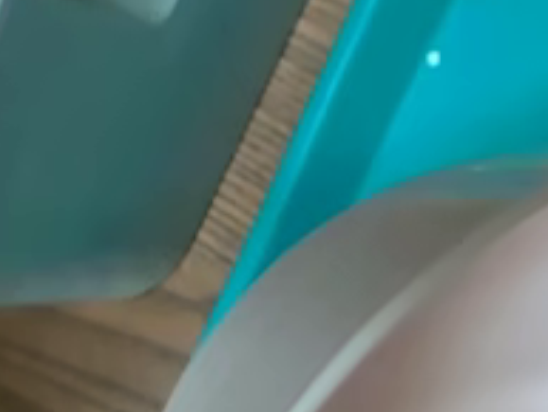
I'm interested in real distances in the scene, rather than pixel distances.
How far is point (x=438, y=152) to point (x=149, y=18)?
roughly 7.4 cm
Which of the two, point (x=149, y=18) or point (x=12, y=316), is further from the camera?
point (x=12, y=316)
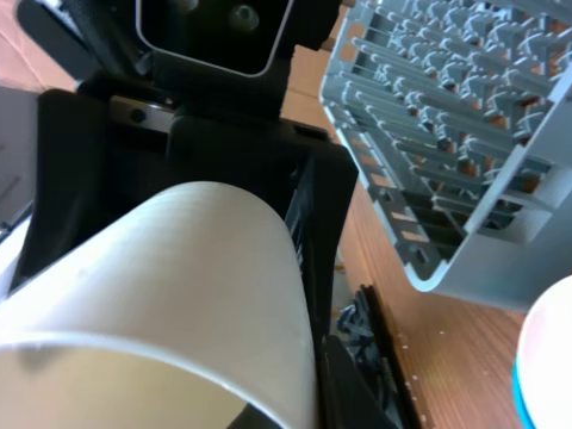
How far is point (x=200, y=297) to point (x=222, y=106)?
roughly 9.6 cm
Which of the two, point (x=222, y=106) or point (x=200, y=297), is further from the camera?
point (x=222, y=106)
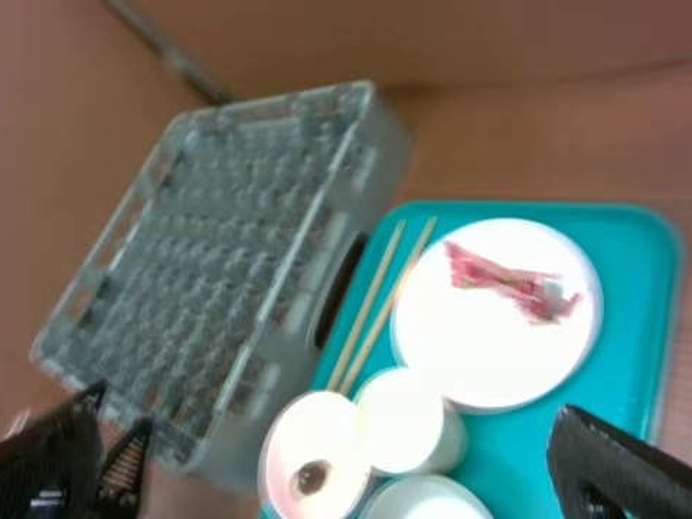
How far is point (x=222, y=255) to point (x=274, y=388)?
roughly 27.8 cm
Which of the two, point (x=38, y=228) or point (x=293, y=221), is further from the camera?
point (x=38, y=228)
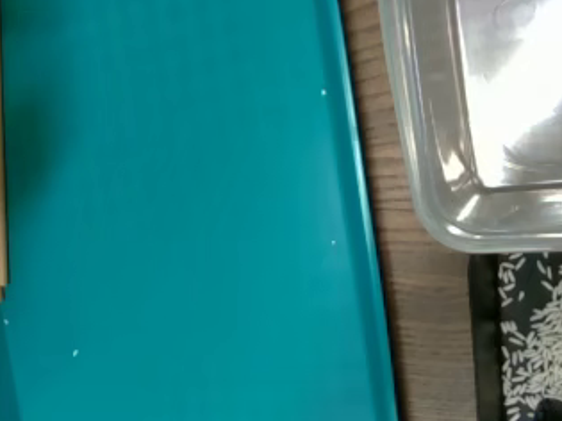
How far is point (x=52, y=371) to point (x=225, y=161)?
roughly 20.6 cm
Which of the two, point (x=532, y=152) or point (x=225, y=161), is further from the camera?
point (x=225, y=161)
